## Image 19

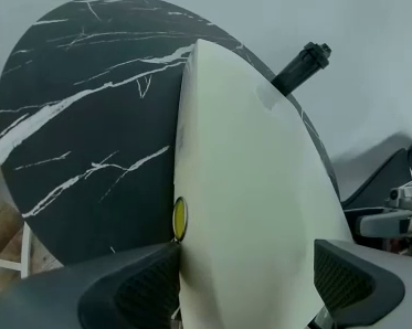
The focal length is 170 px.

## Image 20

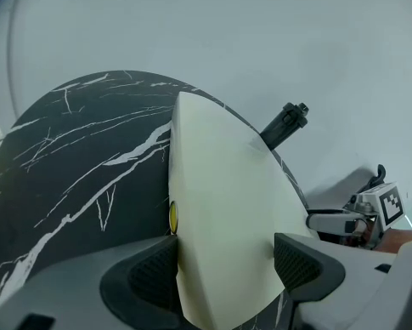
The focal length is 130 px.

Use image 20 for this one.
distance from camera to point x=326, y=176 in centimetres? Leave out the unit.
63.3

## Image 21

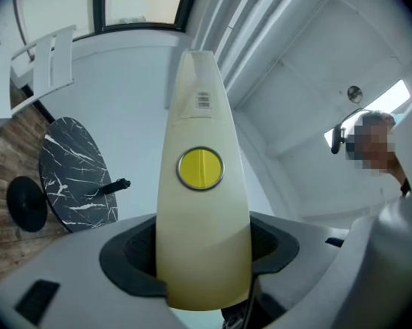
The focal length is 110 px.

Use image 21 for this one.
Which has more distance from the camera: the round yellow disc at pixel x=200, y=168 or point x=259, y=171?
point x=259, y=171

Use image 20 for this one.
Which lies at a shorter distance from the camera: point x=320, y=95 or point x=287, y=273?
point x=287, y=273

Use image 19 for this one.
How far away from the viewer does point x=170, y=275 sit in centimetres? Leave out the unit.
9.2

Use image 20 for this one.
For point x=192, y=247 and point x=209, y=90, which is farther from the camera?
point x=209, y=90

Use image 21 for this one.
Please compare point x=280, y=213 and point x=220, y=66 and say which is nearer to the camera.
point x=220, y=66

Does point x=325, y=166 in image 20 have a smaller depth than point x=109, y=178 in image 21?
Yes.

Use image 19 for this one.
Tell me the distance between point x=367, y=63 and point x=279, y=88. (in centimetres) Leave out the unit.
57.3

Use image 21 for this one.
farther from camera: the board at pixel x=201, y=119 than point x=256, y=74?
No.

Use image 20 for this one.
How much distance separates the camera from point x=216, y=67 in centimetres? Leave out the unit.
64.5

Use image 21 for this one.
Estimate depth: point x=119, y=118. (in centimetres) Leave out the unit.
125.2

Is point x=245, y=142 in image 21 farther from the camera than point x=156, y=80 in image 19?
Yes.

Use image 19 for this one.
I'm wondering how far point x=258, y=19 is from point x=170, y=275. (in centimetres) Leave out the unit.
93.7

